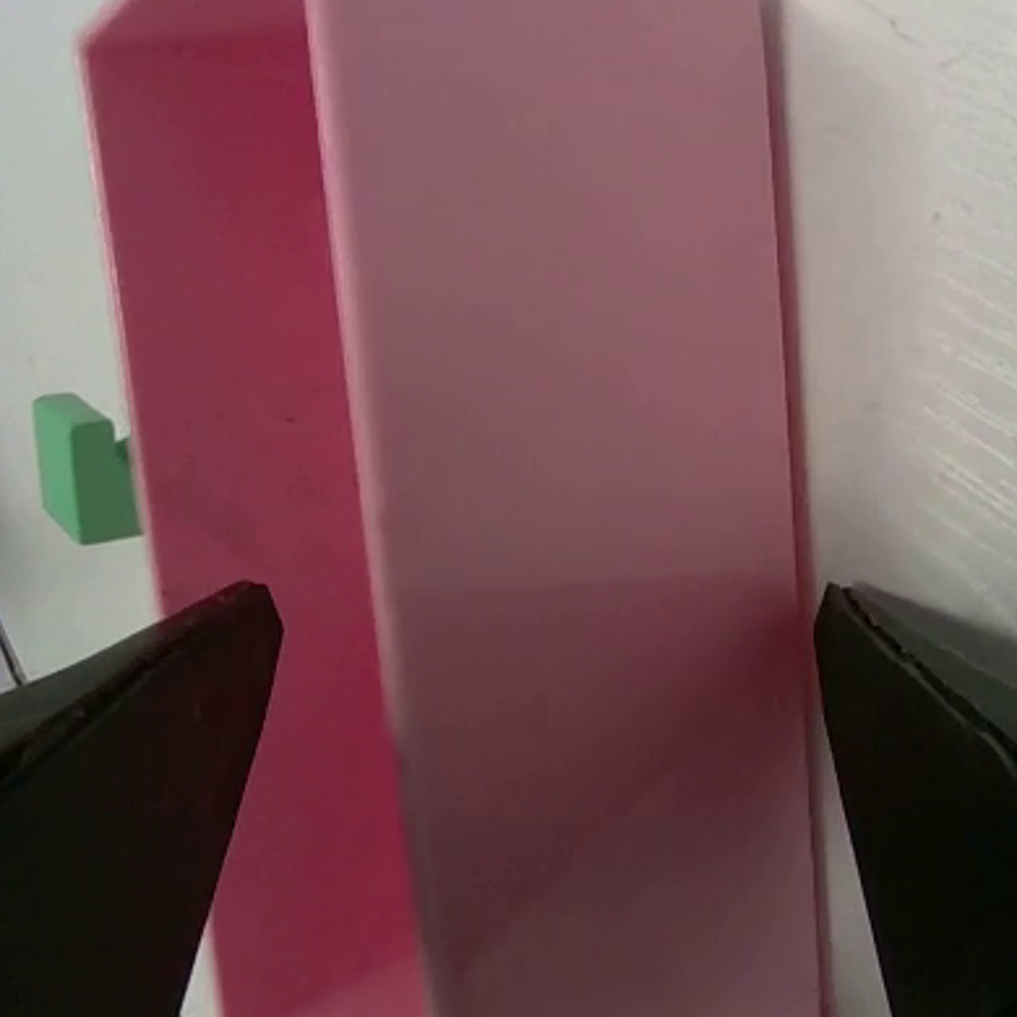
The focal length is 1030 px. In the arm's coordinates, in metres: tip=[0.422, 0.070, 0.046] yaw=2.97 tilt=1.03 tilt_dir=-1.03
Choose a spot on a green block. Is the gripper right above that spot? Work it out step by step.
Green block: pixel (87, 494)
Going straight down, the gripper lands at: (698, 574)
Gap right in the picture ~ -0.136 m
Gap up in the picture ~ 0.002 m
Picture right, in the arm's axes = (cos(yaw), sin(yaw)) = (cos(2.97), sin(2.97)) = (-0.985, 0.171)
Picture up, in the arm's axes = (-sin(yaw), cos(yaw)) = (-0.171, -0.985)
Move = gap right * picture right + gap up * picture up = -0.136 * (-0.985, 0.171) + 0.002 * (-0.171, -0.985) = (0.134, -0.025) m
Target = tip + move = (0.422, 0.070) + (0.134, -0.025) = (0.556, 0.045) m
Length of the move = sqrt(0.134**2 + (-0.025)**2) = 0.136 m
Lined up (within 0.02 m)? 0.136 >= 0.02, so no
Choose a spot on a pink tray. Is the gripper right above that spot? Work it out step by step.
Pink tray: pixel (428, 123)
Going straight down, the gripper lands at: (698, 574)
Gap right in the picture ~ 0.019 m, after correcting for the viewing angle (in raw pixels, the point is left of the landing spot)
Gap up in the picture ~ 0.062 m
Picture right, in the arm's axes = (cos(yaw), sin(yaw)) = (cos(2.97), sin(2.97)) = (-0.985, 0.171)
Picture up, in the arm's axes = (-sin(yaw), cos(yaw)) = (-0.171, -0.985)
Move = gap right * picture right + gap up * picture up = 0.019 * (-0.985, 0.171) + 0.062 * (-0.171, -0.985) = (-0.029, -0.058) m
Target = tip + move = (0.422, 0.070) + (-0.029, -0.058) = (0.393, 0.012) m
Length of the move = sqrt((-0.029)**2 + (-0.058)**2) = 0.065 m
Lined up (within 0.02 m)? 0.065 >= 0.02, so no
